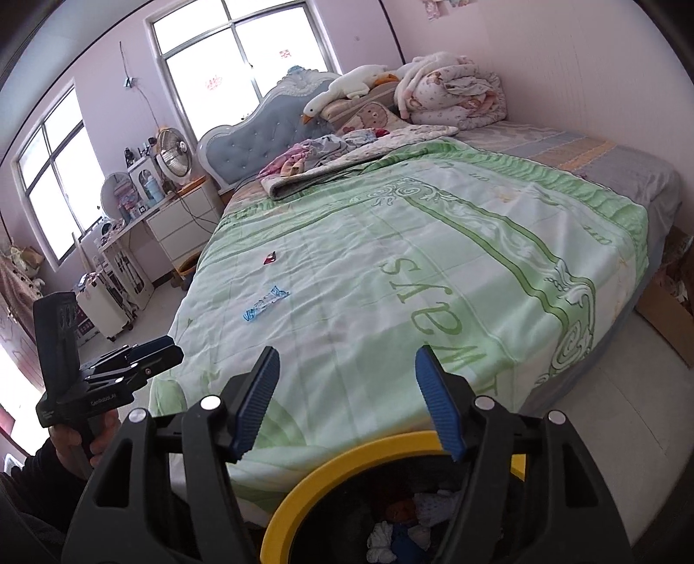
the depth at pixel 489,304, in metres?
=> 0.293 m
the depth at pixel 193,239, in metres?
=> 1.855 m
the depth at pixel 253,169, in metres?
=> 1.960 m
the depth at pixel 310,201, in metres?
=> 0.806 m
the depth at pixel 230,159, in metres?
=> 1.876 m
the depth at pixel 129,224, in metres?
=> 1.641 m
